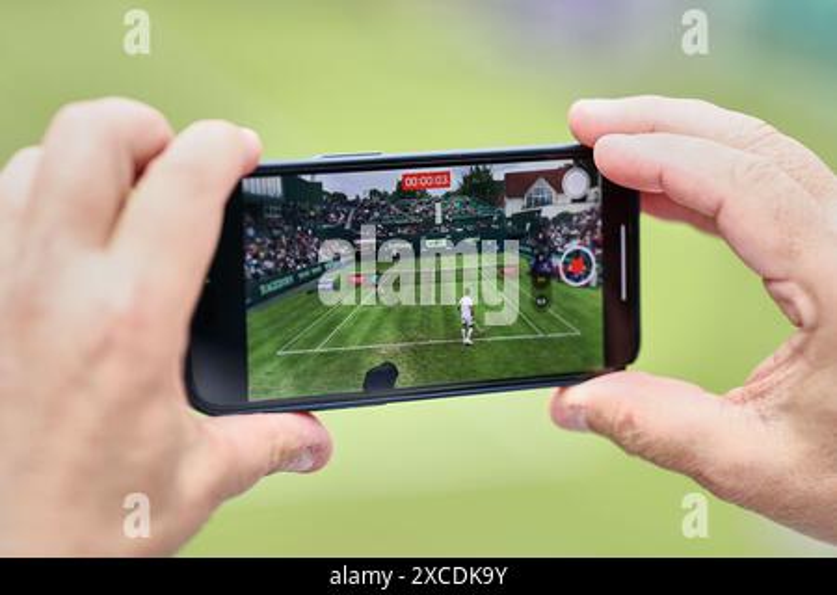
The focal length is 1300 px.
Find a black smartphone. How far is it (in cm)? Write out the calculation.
Pixel: (417, 279)
Edges: (198, 313), (637, 250)
Apparent size = sqrt((637 - 198)**2 + (313 - 250)**2) = 443 px
Physical size ~ 14.3 cm
Distance from the camera = focal length * physical size / apparent size = 1300 * 14.3 / 443 = 42.0 cm
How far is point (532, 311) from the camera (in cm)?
43.2
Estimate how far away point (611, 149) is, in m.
0.406
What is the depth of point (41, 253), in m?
0.337
